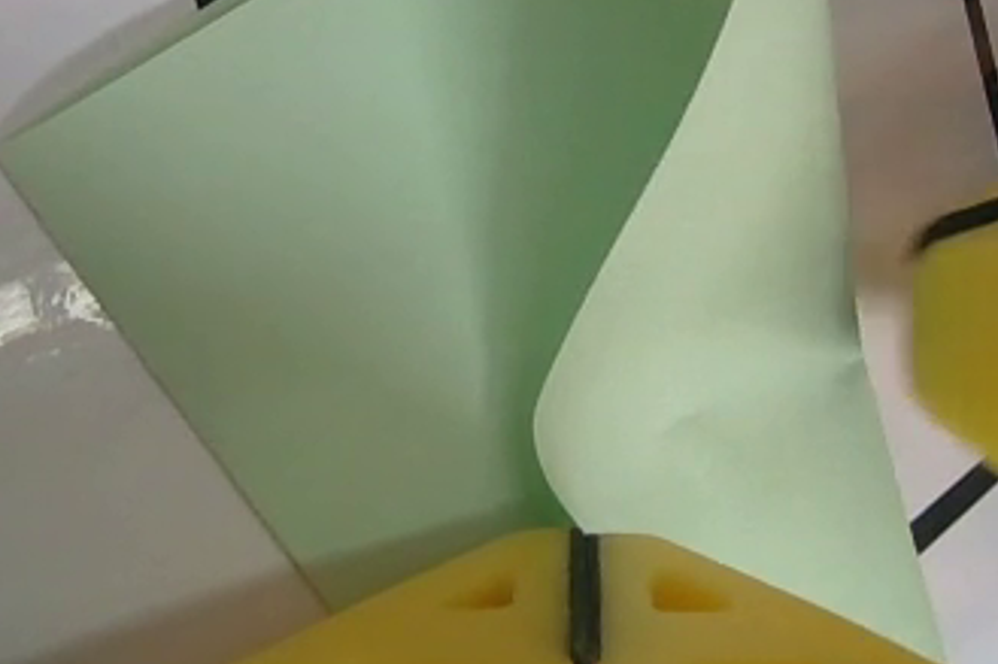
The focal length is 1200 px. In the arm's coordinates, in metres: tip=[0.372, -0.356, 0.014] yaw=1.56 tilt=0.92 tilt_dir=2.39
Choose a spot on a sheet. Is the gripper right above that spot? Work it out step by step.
Sheet: pixel (456, 186)
Spot straight below the gripper: (532, 584)
Offset right in the image ≈ -0.009 m
Offset up in the image ≈ 0.032 m
Image right, in the arm's axes = (cos(yaw), sin(yaw)) = (cos(1.56), sin(1.56)) = (0.011, 1.000)
Image up, in the arm's axes = (-sin(yaw), cos(yaw)) = (-1.000, 0.011)
Move = offset right * image right + offset up * image up = -0.009 * (0.011, 1.000) + 0.032 * (-1.000, 0.011) = (-0.032, -0.009) m
Target = tip + move = (0.372, -0.356) + (-0.032, -0.009) = (0.340, -0.365) m
Distance to move = sqrt((-0.032)^2 + (-0.009)^2) = 0.033 m
Lined up (within 0.02 m)? 0.033 >= 0.02, so no
